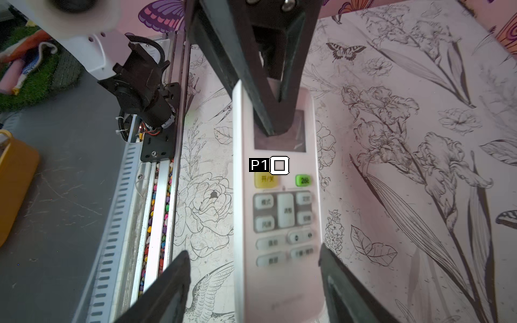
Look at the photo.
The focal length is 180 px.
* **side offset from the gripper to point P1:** Right 1.6 cm.
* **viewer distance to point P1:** 10.5 cm.
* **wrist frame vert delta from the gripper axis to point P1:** Up 3.7 cm.
